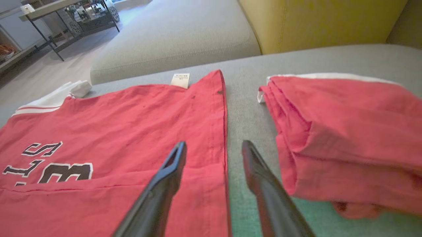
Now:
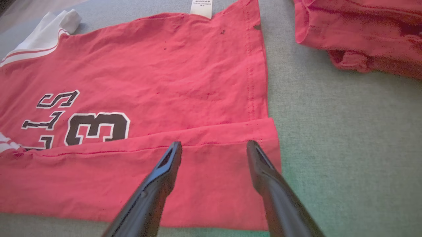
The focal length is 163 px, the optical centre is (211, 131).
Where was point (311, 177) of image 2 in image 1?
out of view
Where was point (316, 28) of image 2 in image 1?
[307, 177]
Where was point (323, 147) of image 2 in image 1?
out of view
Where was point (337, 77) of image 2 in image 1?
[341, 222]
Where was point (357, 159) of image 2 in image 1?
out of view
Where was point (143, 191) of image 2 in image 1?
on the gripper
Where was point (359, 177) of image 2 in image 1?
out of view
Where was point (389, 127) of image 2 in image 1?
out of view
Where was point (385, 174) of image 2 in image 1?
out of view
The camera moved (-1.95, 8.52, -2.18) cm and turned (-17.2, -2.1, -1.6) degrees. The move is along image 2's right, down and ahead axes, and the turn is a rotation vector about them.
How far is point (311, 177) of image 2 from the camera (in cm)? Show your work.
Same point in image 1: out of view, so can't triangulate
Depth: about 13.1 cm
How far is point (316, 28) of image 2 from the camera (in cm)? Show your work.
Same point in image 1: (307, 177)
Lens distortion: small
With the camera's turn undone = (307, 177) rotated by (17.2, 2.1, 1.6) degrees = (311, 130)
Shift in y = 130 - 28 = 102 px
Pixels from centre = 130 - 131 = -1 px
Depth = (focal length * move down - pixels from centre * move ahead) / shift = (163 * 8.52 - (-1) * (-2.18)) / 102 = (1388.76 - 2.18) / 102 = 1386.58 / 102 = 13.6 cm
